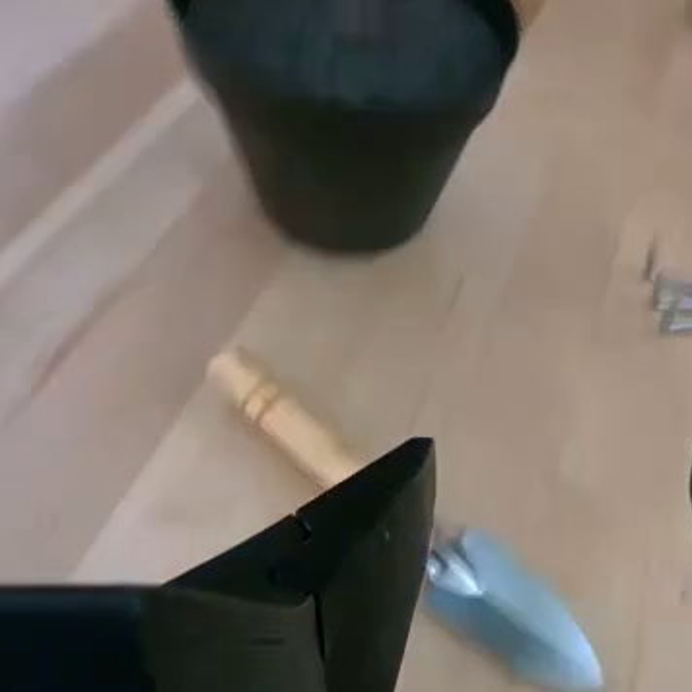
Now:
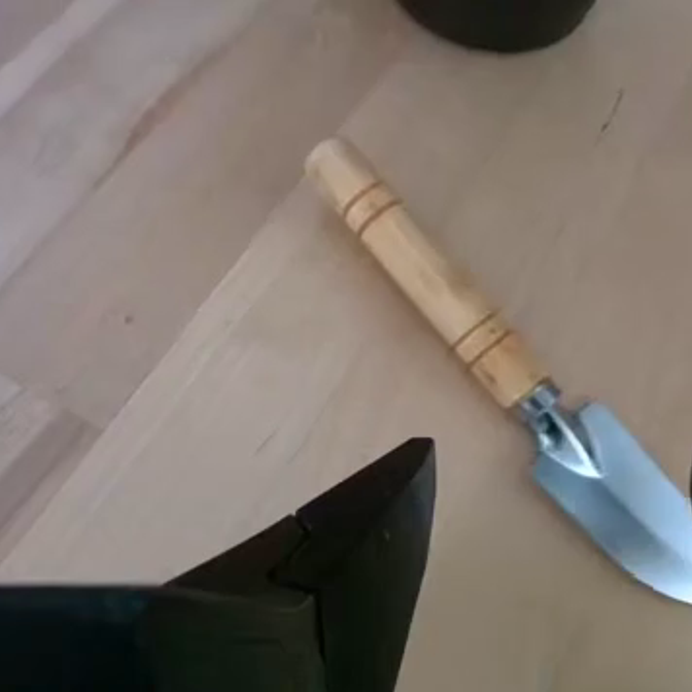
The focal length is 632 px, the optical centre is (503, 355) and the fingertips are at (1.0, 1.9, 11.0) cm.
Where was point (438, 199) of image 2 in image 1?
[321, 381]
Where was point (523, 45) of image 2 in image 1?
[381, 246]
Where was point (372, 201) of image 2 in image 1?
[263, 394]
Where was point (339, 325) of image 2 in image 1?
[245, 497]
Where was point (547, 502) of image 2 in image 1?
[438, 625]
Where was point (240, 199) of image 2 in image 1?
[144, 409]
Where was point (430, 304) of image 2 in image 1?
[320, 468]
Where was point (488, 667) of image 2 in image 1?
out of view
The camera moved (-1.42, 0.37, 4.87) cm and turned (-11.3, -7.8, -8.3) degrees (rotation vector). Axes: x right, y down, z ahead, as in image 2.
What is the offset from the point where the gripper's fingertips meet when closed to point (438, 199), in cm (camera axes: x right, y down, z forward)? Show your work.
Same point in image 1: (321, 381)
Lens distortion: small
With the camera's turn undone = (321, 381) rotated by (11.3, 7.8, 8.3) degrees = (416, 237)
Shift in y = 237 - 199 = 38 px
Pixels from centre = 237 - 355 = -118 px
Depth = (focal length * move down - pixels from centre * move ahead) / shift = (632 * 0.37 - (-118) * 4.87) / 38 = (233.84 - (-574.66)) / 38 = 808.5 / 38 = 21.3 cm
Right of the camera = (x - centre x) * depth / focal length = (438 - 503) * 21.3 / 632 = -2.2 cm
Down from the camera = (y - centre y) * depth / focal length = (199 - 355) * 21.3 / 632 = -5.3 cm
From the fingertips = (right, down, depth) - fingertips = (-2.2, -5.3, 21.3) - (1.0, 1.9, 11.0) = (-3.2, -7.2, 10.3) cm
Between the fingers? no
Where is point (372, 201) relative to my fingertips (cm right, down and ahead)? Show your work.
Same point in image 1: (263, 394)
Lens distortion: small
With the camera's turn undone = (263, 394) rotated by (11.3, 7.8, 8.3) degrees = (361, 242)
Shift in y = 242 - 201 = 41 px
Pixels from centre = 242 - 355 = -113 px
Depth = (focal length * move down - pixels from centre * move ahead) / shift = (632 * 0.37 - (-113) * 4.87) / 41 = (233.84 - (-550.31)) / 41 = 784.15 / 41 = 19.1 cm
Right of the camera = (x - centre x) * depth / focal length = (372 - 503) * 19.1 / 632 = -4.0 cm
Down from the camera = (y - centre y) * depth / focal length = (201 - 355) * 19.1 / 632 = -4.7 cm
From the fingertips = (right, down, depth) - fingertips = (-4.0, -4.7, 19.1) - (1.0, 1.9, 11.0) = (-5.0, -6.6, 8.1) cm
Between the fingers? no
